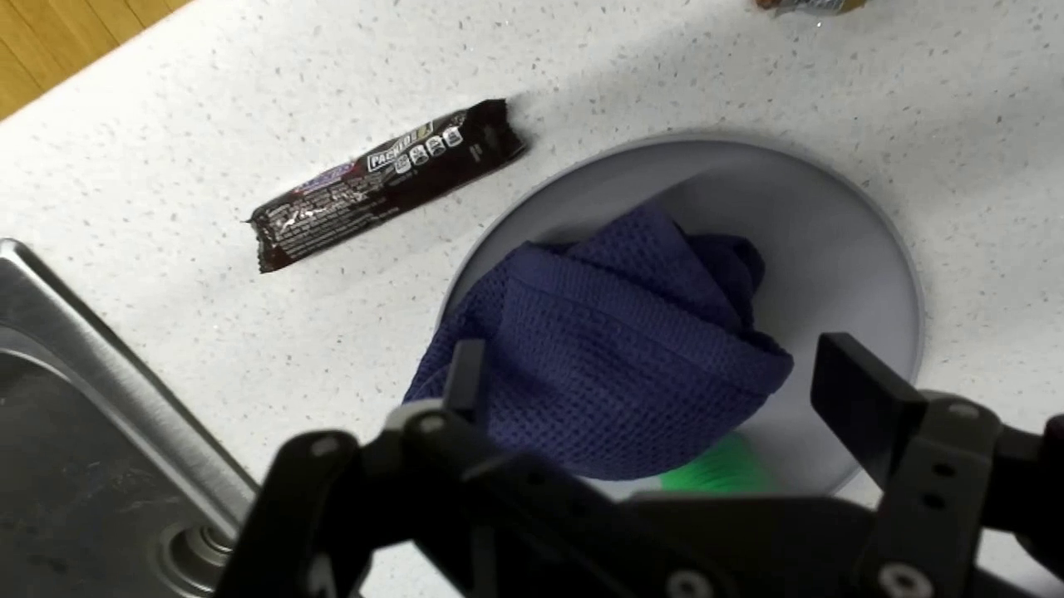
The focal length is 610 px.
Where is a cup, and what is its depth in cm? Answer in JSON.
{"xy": [719, 468], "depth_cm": 34.2}
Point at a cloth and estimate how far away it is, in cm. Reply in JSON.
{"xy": [614, 331], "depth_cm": 25.4}
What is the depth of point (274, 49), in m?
0.273
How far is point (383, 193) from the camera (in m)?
0.272
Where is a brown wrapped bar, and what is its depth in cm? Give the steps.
Position in the image: (386, 183)
Edge pixels: (258, 242), (510, 124)
Apparent span = sqrt((510 - 258)**2 + (242 - 124)**2) = 278 px
Real span ~ 13.1 cm
Distance = focal length * real span / apparent span = 610 * 13.1 / 278 = 28.7 cm
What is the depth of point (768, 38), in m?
0.274
